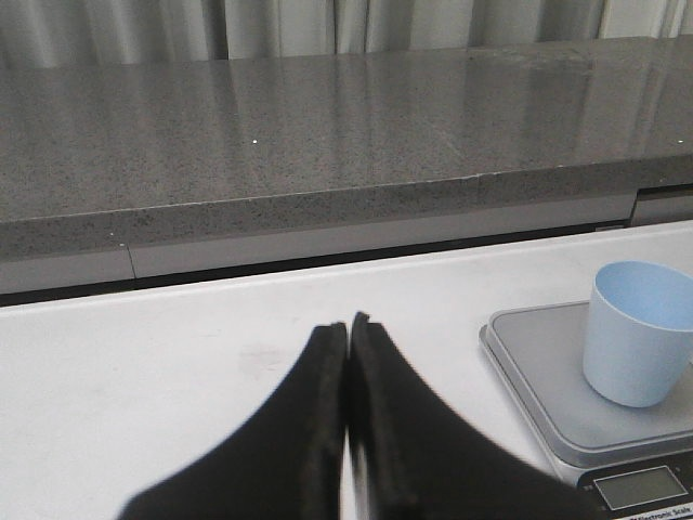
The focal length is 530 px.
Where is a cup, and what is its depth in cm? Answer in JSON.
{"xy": [639, 336], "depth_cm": 33.6}
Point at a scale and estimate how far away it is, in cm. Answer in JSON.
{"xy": [626, 455], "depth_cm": 35.4}
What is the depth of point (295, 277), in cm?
57.5
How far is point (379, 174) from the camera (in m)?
0.579
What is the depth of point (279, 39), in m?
1.073
